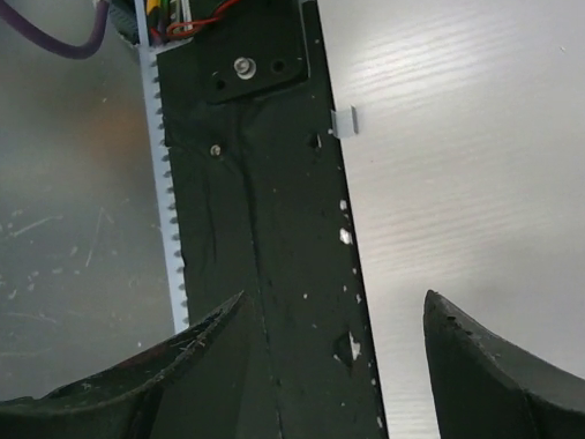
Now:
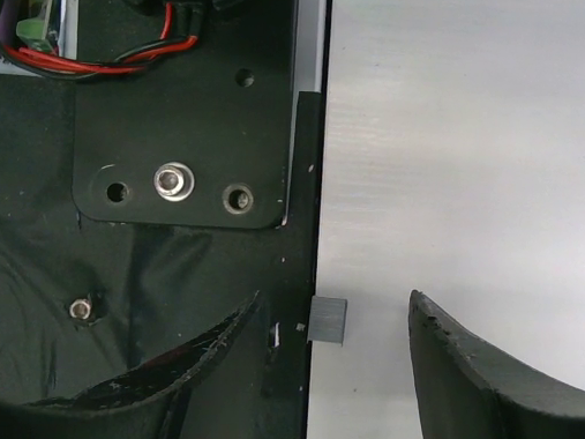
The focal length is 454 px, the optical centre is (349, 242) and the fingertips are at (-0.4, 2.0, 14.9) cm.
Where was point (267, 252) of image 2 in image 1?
[302, 94]
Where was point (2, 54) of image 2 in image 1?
[162, 40]
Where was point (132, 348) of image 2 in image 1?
[244, 167]
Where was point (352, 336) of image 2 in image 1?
[363, 128]
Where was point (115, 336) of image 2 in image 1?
[235, 163]
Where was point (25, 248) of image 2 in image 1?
[187, 130]
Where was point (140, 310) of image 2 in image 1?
[244, 146]
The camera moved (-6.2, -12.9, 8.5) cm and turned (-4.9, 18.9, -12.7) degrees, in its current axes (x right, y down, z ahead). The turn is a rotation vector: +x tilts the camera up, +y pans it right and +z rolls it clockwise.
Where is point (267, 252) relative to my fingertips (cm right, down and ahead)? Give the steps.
Match in image 1: (302, 94)
Lens distortion: small
With the camera's turn undone = (302, 94) rotated by (4.9, -18.9, 12.7) degrees = (180, 10)
Parallax in y = 10 - 252 = -242 px
Pixels from centre = 10 - 242 = -232 px
Depth = (focal length × move down - pixels from centre × move ahead) / parallax = (454 × (-12.9) - (-232) × 8.5) / (-242) = (-5856.6 - (-1972)) / (-242) = -3884.6 / (-242) = 16.1 cm
Right of the camera = (x - centre x) × depth / focal length = (267 - 349) × 16.1 / 454 = -2.9 cm
Down from the camera = (y - centre y) × depth / focal length = (252 - 242) × 16.1 / 454 = 0.4 cm
From the fingertips = (right, down, depth) - fingertips = (-2.9, 0.4, 16.1) - (-0.4, 2.0, 14.9) = (-2.5, -1.6, 1.2) cm
If I closed now, would that point be between the fingertips? no
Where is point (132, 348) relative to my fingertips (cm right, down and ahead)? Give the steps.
Match in image 1: (244, 167)
Lens distortion: small
With the camera's turn undone = (244, 167) rotated by (4.9, -18.9, 12.7) degrees = (92, 69)
Parallax in y = 69 - 348 = -279 px
Pixels from centre = 69 - 242 = -173 px
Depth = (focal length × move down - pixels from centre × move ahead) / parallax = (454 × (-12.9) - (-173) × 8.5) / (-279) = (-5856.6 - (-1470.5)) / (-279) = -4386.1 / (-279) = 15.7 cm
Right of the camera = (x - centre x) × depth / focal length = (132 - 349) × 15.7 / 454 = -7.5 cm
Down from the camera = (y - centre y) × depth / focal length = (348 - 242) × 15.7 / 454 = 3.7 cm
From the fingertips = (right, down, depth) - fingertips = (-7.5, 3.7, 15.7) - (-0.4, 2.0, 14.9) = (-7.1, 1.7, 0.8) cm
If I closed now, would that point be between the fingertips? no
